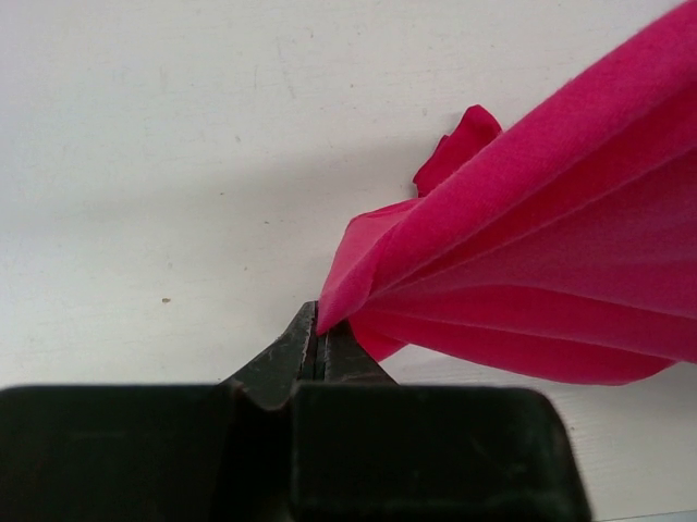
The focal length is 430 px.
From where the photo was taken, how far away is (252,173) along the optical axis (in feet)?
1.228

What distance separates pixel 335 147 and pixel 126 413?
0.363 m

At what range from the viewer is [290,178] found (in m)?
0.373

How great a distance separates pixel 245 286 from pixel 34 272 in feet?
0.601

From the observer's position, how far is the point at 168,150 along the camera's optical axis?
0.379 meters

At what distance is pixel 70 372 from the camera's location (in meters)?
0.348

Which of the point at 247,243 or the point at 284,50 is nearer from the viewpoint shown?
the point at 247,243

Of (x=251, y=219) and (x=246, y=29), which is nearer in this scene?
(x=251, y=219)

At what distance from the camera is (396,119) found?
38.1 centimetres

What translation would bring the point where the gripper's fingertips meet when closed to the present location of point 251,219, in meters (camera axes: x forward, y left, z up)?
(0.218, 0.071, 0.056)

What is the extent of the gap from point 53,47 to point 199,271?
0.855ft

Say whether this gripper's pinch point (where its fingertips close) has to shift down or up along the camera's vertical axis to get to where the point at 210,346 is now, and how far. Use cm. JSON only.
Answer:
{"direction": "down", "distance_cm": 5.0}

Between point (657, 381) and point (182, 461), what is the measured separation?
41.7cm

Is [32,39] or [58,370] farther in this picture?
[32,39]

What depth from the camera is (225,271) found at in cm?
36.0

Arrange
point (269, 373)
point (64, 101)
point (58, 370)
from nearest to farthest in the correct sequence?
point (269, 373), point (58, 370), point (64, 101)

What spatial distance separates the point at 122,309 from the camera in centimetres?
35.6

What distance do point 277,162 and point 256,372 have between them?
312 mm

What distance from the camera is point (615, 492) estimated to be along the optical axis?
329 millimetres

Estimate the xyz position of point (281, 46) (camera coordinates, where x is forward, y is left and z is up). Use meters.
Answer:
(0.394, 0.055, 0.203)

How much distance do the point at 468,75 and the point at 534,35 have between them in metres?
0.075

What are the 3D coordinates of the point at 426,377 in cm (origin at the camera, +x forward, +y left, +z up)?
(34.5, -6.9, -9.1)

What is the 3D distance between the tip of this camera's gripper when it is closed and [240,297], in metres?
0.222

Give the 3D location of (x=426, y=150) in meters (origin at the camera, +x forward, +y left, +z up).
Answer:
(0.376, -0.076, 0.101)

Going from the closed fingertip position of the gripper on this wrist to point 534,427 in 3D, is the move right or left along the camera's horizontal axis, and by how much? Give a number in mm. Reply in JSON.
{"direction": "right", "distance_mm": 20}

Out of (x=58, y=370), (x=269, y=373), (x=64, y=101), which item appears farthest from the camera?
(x=64, y=101)

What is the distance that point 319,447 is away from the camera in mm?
33
